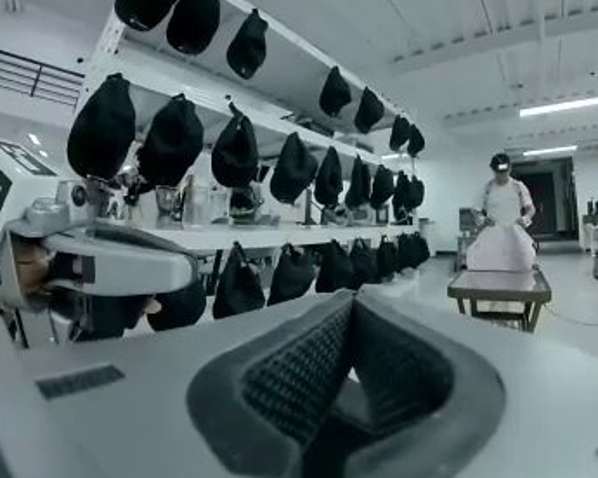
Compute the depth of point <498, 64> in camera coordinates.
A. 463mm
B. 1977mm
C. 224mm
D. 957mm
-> B
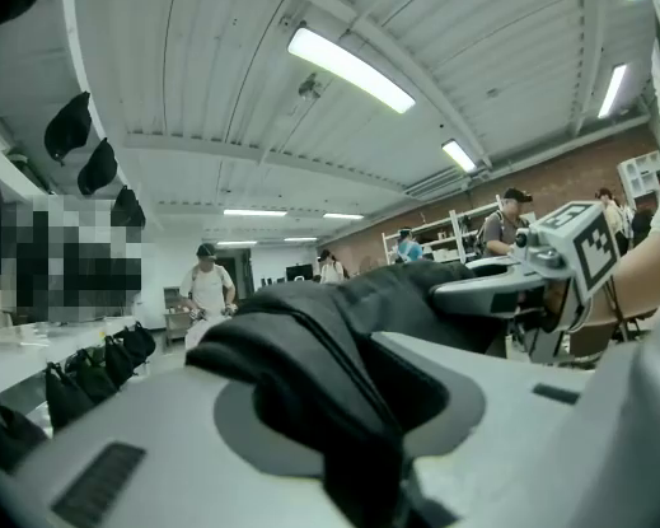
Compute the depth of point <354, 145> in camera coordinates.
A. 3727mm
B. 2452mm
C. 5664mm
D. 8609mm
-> B
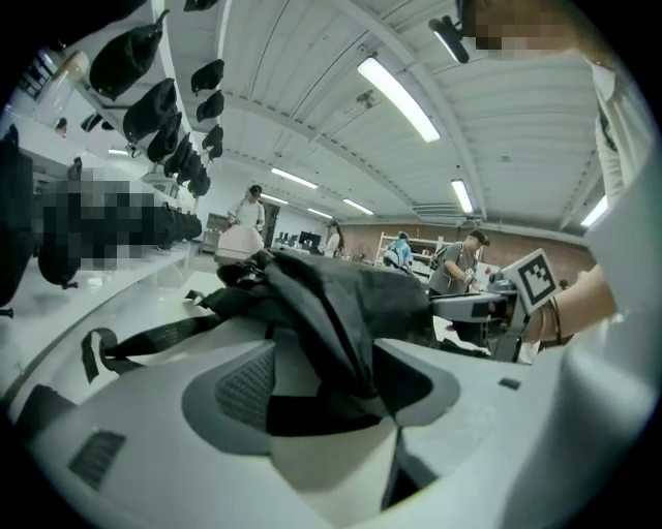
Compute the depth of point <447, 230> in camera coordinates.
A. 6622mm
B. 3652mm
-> B
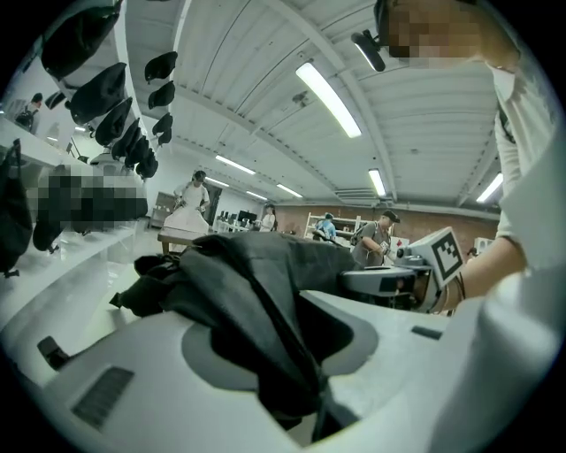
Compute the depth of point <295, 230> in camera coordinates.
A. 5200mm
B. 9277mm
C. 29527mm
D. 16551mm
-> A
